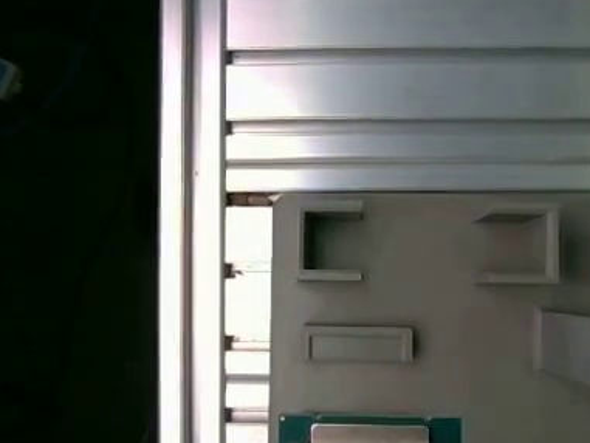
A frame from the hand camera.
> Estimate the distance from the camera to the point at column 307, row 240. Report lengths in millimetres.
312mm
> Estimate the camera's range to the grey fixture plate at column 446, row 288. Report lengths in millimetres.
324mm
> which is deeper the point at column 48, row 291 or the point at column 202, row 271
the point at column 48, row 291
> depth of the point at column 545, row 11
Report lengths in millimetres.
342mm
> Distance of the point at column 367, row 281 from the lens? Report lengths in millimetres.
328mm
